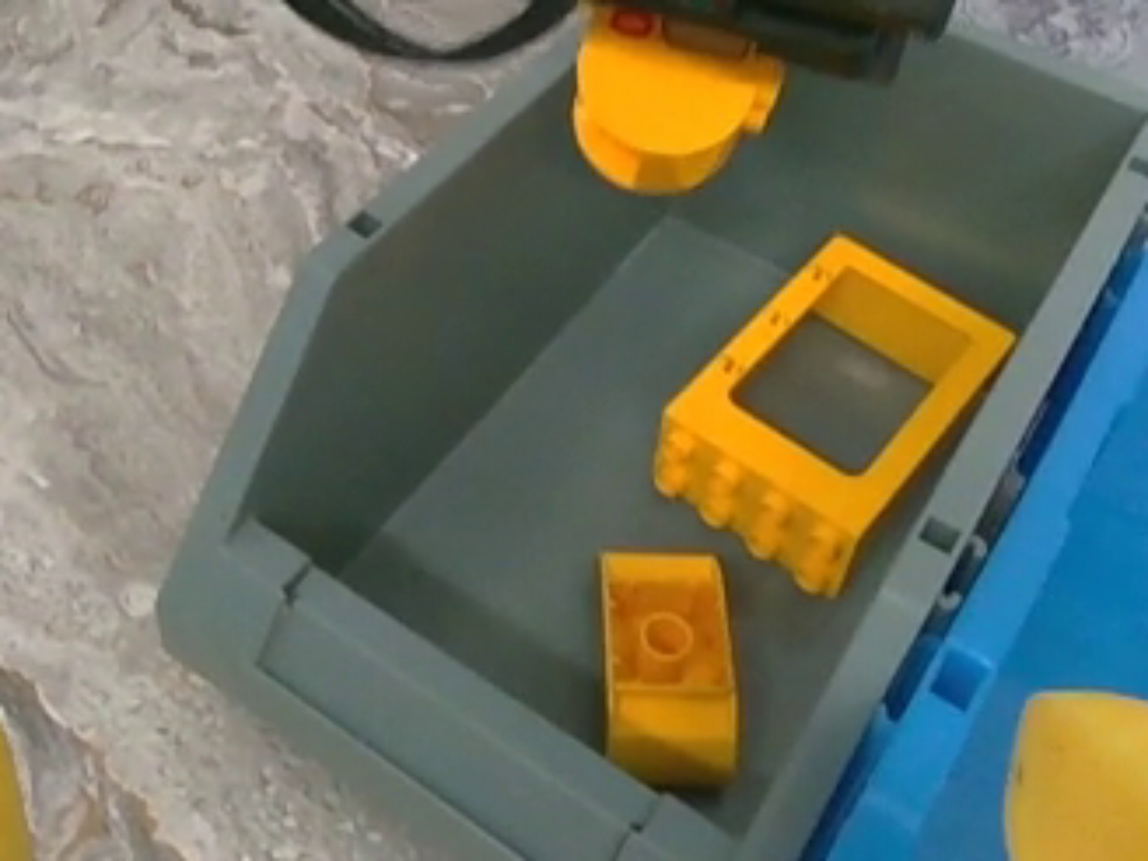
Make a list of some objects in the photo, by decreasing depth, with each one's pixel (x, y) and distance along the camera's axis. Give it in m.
1. yellow toy brick: [740, 474]; 0.376 m
2. yellow toy brick: [670, 670]; 0.337 m

